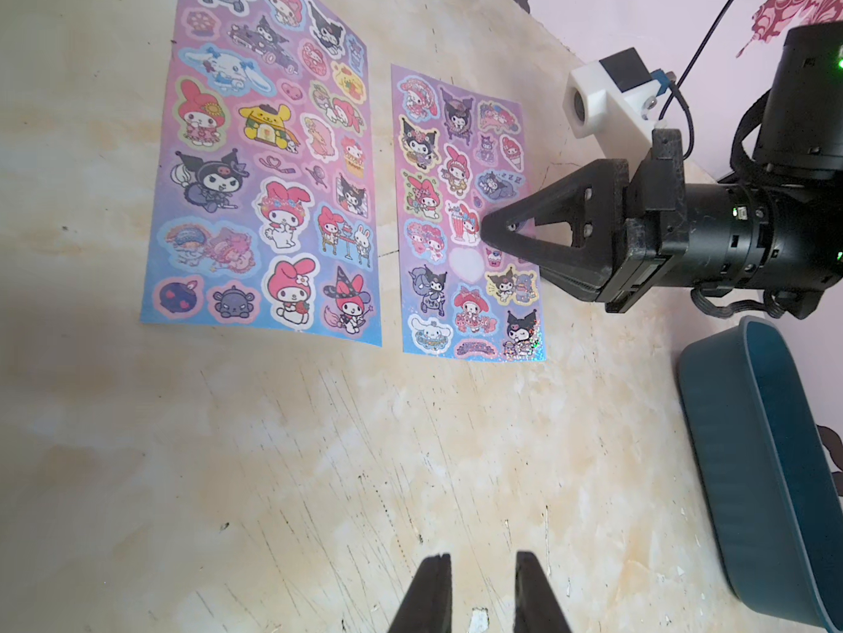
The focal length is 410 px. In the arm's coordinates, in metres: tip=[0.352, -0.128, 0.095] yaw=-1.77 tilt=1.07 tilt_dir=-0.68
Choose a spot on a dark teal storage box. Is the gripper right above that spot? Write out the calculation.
Dark teal storage box: pixel (784, 540)
Going straight down, the gripper lands at: (333, 565)
Gap right in the picture ≈ 0.327 m
Gap up in the picture ≈ 0.007 m
Picture right, in the arm's axes = (cos(yaw), sin(yaw)) = (cos(-1.77), sin(-1.77)) = (-0.198, -0.980)
Picture up, in the arm's axes = (-sin(yaw), cos(yaw)) = (0.980, -0.198)
Move = gap right × picture right + gap up × picture up = 0.327 × (-0.198, -0.980) + 0.007 × (0.980, -0.198) = (-0.058, -0.322) m
New position = tip + move = (0.352, -0.128) + (-0.058, -0.322) = (0.294, -0.450) m
Length of the move = √((-0.058)² + (-0.322)²) = 0.327 m
Lined up (within 0.02 m)? 0.327 ≥ 0.02, so no
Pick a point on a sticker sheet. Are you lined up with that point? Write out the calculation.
Sticker sheet: pixel (263, 228)
Going straight down, the gripper lands at: (333, 565)
Gap right in the picture ≈ -0.048 m
Gap up in the picture ≈ 0.114 m
Picture right, in the arm's axes = (cos(yaw), sin(yaw)) = (cos(-1.77), sin(-1.77)) = (-0.198, -0.980)
Picture up, in the arm's axes = (-sin(yaw), cos(yaw)) = (0.980, -0.198)
Move = gap right × picture right + gap up × picture up = -0.048 × (-0.198, -0.980) + 0.114 × (0.980, -0.198) = (0.121, 0.024) m
New position = tip + move = (0.352, -0.128) + (0.121, 0.024) = (0.473, -0.104) m
Length of the move = √(0.121² + 0.024²) = 0.123 m
Lined up (within 0.02 m)? 0.123 ≥ 0.02, so no
